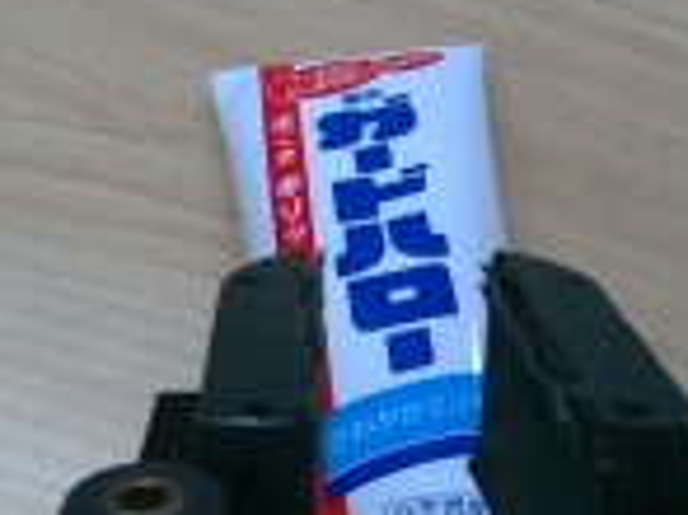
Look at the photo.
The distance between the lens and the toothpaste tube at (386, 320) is 6 inches.
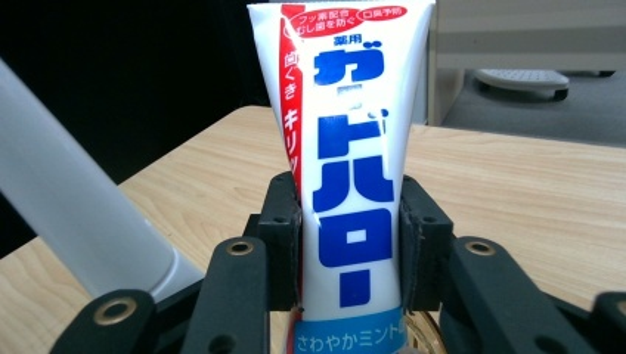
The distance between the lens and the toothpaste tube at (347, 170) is 3 inches.
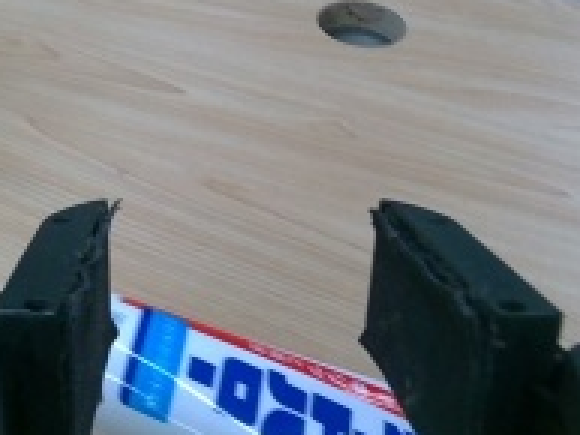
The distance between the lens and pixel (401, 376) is 4 inches.
